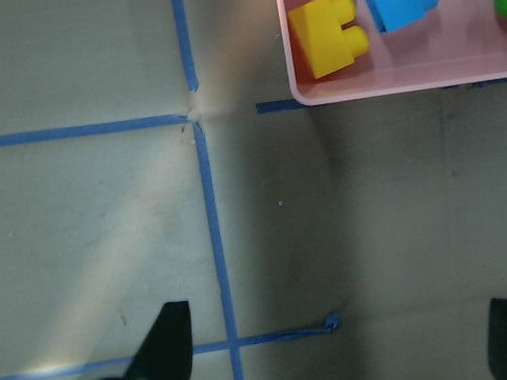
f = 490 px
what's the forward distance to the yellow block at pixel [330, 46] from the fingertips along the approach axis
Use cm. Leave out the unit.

27.4

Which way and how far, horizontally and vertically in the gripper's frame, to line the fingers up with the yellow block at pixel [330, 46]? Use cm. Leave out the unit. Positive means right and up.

(0.8, 9.9)

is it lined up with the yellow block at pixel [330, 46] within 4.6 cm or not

nope

